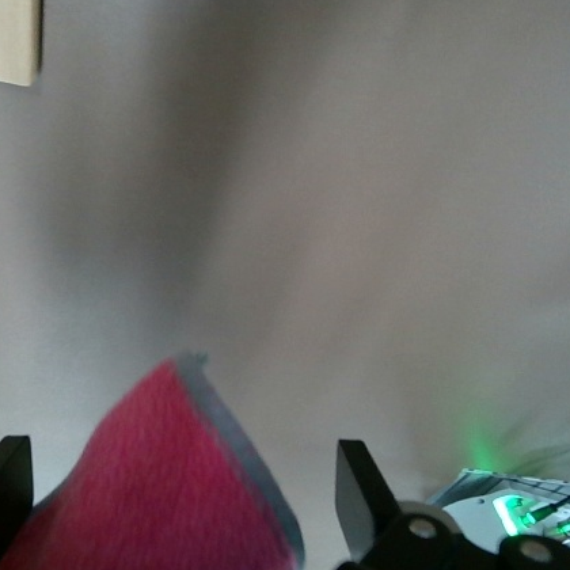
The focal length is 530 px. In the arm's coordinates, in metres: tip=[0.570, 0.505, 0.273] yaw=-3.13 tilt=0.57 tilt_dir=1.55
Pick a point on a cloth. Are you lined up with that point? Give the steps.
Cloth: pixel (171, 487)
Going straight down, the gripper lands at: (210, 102)
Error right in the image: about -0.002 m
Error up in the image: about 0.016 m, after correcting for the viewing angle (in raw pixels, the point is below the landing spot)
Image right, in the arm's axes = (cos(yaw), sin(yaw)) = (cos(-3.13), sin(-3.13)) = (-1.000, -0.012)
Image up, in the arm's axes = (-sin(yaw), cos(yaw)) = (0.012, -1.000)
Move = error right * image right + error up * image up = -0.002 * (-1.000, -0.012) + 0.016 * (0.012, -1.000) = (0.002, -0.016) m
Target = tip + move = (0.570, 0.505) + (0.002, -0.016) = (0.572, 0.489) m
Length of the move = sqrt(0.002^2 + (-0.016)^2) = 0.016 m
Lined up (within 0.02 m)? 0.016 < 0.02, so yes
